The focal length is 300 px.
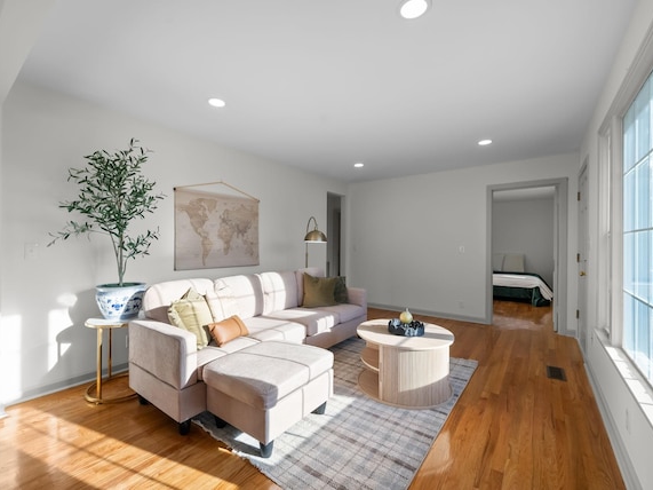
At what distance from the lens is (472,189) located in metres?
4.93

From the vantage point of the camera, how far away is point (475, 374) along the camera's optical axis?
295cm

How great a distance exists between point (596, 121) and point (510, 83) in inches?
43.0

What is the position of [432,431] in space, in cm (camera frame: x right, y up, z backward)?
(70, -124, -204)

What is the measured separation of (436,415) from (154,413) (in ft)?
6.76

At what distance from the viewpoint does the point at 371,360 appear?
9.13 ft

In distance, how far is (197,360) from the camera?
2039 mm

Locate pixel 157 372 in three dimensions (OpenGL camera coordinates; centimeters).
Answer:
(-116, -87, -204)

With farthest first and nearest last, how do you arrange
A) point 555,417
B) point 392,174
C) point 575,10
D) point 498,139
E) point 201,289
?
point 392,174 → point 498,139 → point 201,289 → point 555,417 → point 575,10

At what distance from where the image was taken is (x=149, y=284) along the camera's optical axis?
9.83 feet

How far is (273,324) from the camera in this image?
2942 mm

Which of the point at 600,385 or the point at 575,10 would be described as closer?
the point at 575,10

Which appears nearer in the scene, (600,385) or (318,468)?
(318,468)

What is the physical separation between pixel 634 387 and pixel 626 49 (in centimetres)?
190

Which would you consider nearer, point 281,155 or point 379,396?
point 379,396

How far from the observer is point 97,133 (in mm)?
2660

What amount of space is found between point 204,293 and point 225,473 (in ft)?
5.01

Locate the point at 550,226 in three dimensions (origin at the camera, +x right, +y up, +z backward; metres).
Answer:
(5.50, 0.46, -7.67)

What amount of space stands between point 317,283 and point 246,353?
184 cm

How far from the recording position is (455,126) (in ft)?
10.5

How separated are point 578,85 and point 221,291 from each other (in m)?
3.44

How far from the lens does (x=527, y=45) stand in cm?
190

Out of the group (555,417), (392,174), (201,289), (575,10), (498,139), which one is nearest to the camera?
(575,10)
